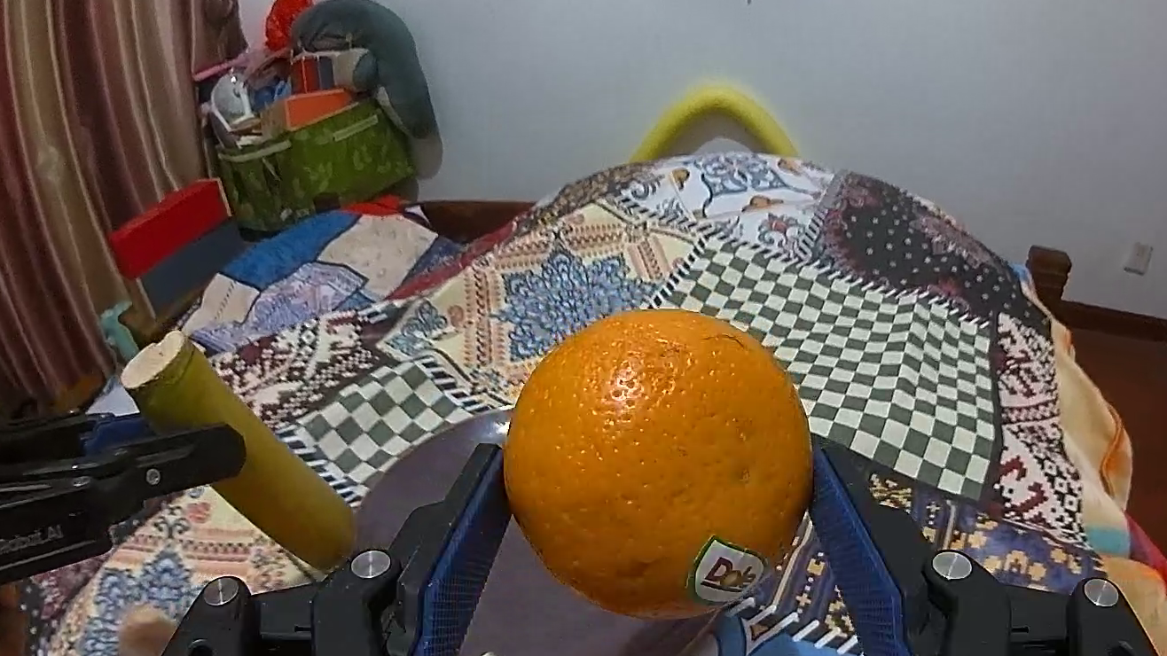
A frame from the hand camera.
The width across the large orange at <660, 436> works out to 6.0 cm.
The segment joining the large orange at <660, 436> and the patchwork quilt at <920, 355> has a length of 32.1 cm.
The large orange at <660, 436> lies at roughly 9.1 cm from the camera.
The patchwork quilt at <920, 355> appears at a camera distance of 35.4 cm.
